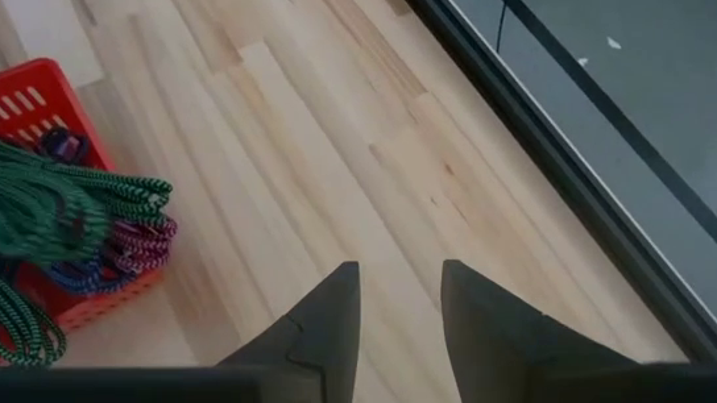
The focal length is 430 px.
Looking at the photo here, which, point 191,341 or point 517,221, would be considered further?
point 517,221

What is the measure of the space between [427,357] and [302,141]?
173 mm

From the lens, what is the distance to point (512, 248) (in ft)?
0.995

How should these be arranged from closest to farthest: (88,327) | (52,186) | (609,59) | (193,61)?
(52,186) → (88,327) → (193,61) → (609,59)

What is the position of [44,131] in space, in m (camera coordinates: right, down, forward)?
(-0.205, -0.046, 0.279)

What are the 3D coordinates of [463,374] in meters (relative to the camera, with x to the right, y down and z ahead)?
(0.022, 0.037, 0.090)

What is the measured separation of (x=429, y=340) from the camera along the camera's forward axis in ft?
0.894

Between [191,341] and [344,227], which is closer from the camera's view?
[191,341]

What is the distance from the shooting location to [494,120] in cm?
34.4

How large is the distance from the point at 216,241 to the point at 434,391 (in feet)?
0.552

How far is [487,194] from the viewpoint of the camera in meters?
0.317

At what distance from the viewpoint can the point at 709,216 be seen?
1.311 m

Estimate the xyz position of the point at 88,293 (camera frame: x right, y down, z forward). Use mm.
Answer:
(-120, 41, 190)

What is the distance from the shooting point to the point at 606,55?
1.516m

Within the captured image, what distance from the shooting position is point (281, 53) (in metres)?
0.345

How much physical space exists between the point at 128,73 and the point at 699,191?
1627mm

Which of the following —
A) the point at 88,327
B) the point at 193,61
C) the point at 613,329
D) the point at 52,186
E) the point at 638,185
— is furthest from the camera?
the point at 638,185

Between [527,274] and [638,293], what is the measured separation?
8.3 cm

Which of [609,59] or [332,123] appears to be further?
[609,59]

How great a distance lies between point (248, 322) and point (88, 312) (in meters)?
0.086

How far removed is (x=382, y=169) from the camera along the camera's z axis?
31.6 cm

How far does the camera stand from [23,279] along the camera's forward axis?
0.242 metres

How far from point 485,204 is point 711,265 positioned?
1.334m
